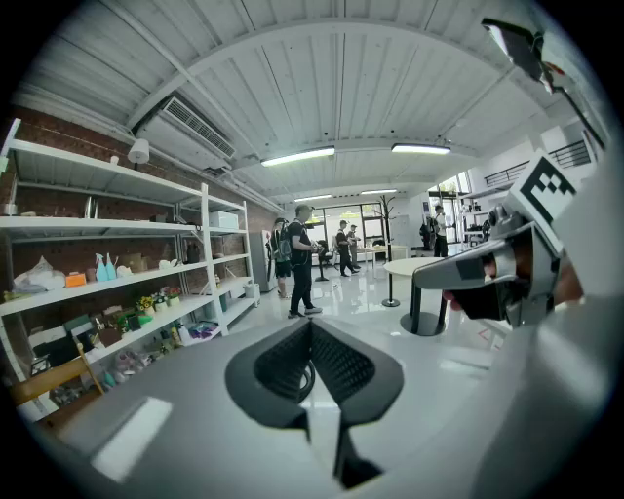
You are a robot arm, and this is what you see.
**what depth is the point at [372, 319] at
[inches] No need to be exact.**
It's roughly 67 in from the lens.

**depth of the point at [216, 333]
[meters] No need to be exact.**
The camera is 1.39 m from the point at [216, 333].

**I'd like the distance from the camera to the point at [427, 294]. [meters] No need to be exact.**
Roughly 2.08 m.

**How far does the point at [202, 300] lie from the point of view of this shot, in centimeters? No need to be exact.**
It's roughly 131 cm from the lens.

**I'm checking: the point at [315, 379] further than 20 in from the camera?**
yes

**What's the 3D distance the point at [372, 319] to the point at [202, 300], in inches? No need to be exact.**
That's roughly 79 in.

